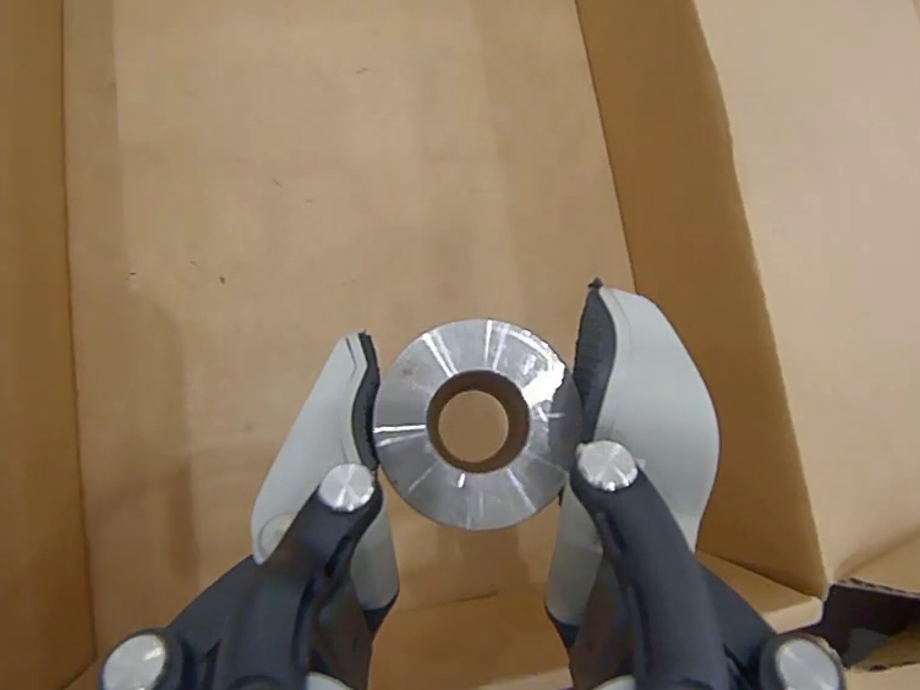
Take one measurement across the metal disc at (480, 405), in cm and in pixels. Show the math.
True span ≈ 4.1 cm
Edge pixels: (448, 525), (503, 322)
Apparent span = √((503 − 448)² + (525 − 322)²) = 210 px
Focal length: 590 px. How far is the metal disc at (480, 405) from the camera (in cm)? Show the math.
Depth = focal length × true span / apparent span = 590 × 4.1 / 210 = 11.5 cm
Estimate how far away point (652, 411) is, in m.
0.10
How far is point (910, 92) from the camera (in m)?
0.26
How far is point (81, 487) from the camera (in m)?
0.19
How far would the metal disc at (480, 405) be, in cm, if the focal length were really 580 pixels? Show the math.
Depth = focal length × true span / apparent span = 580 × 4.1 / 210 = 11.3 cm
